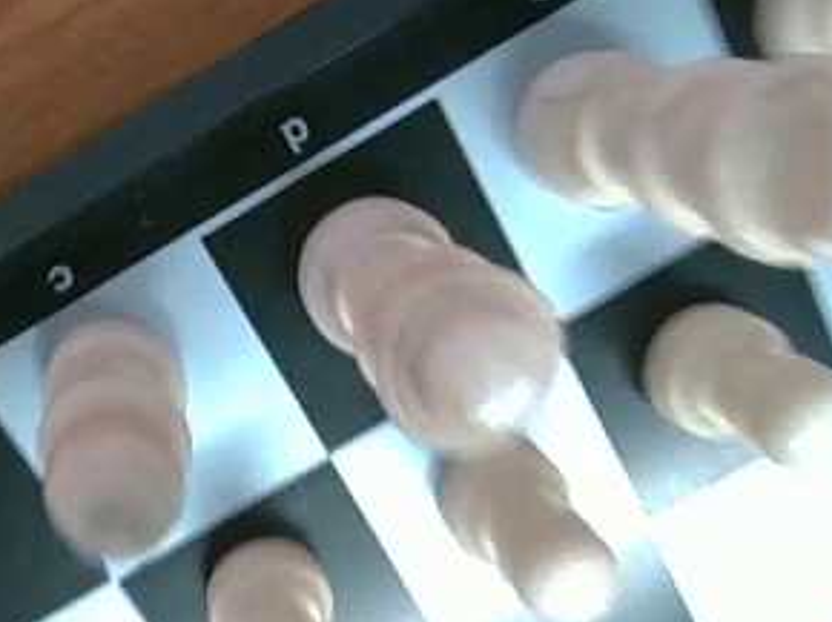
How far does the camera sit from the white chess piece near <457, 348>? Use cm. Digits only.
8.8

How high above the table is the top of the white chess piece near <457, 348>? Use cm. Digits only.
6.4

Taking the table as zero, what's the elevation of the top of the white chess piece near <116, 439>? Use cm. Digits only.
5.6

